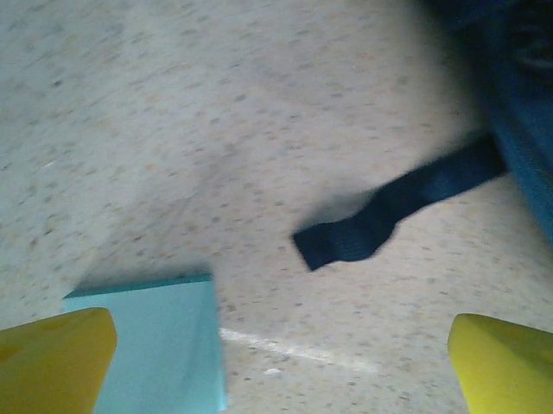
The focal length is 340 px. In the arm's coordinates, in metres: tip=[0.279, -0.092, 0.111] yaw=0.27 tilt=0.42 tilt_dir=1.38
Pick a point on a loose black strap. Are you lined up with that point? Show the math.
Loose black strap: pixel (389, 212)
Where the gripper would land: (246, 249)
Offset right in the picture ≈ 0.083 m
Offset up in the picture ≈ 0.020 m
Picture right, in the arm's axes = (cos(yaw), sin(yaw)) = (cos(0.27), sin(0.27)) = (0.964, 0.267)
Picture up, in the arm's axes = (-sin(yaw), cos(yaw)) = (-0.267, 0.964)
Move = offset right × picture right + offset up × picture up = 0.083 × (0.964, 0.267) + 0.020 × (-0.267, 0.964) = (0.075, 0.041) m
New position = tip + move = (0.279, -0.092) + (0.075, 0.041) = (0.354, -0.051) m
Distance to move = √(0.075² + 0.041²) = 0.085 m
Lined up (within 0.02 m)? 0.085 ≥ 0.02, so no
